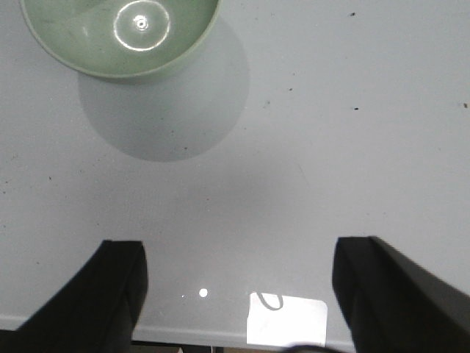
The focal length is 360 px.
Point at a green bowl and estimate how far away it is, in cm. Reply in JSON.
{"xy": [120, 36], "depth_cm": 30.0}
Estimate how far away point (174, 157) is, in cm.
28.6
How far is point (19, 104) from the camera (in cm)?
28.8
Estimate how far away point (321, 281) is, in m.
0.28
